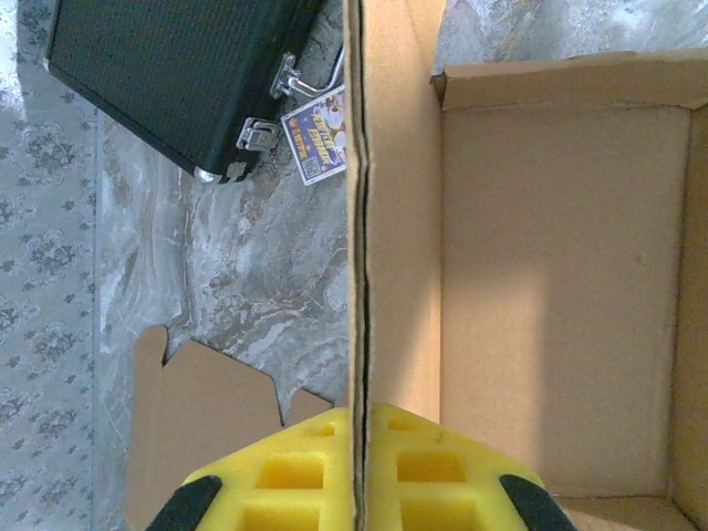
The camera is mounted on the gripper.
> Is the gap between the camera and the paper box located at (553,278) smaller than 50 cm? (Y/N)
Y
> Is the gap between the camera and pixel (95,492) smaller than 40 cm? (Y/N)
N
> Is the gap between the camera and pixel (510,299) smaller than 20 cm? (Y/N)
N
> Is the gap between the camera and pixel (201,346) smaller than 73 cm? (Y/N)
Y
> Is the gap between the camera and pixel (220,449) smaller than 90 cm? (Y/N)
Y
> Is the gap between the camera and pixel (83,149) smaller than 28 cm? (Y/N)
N
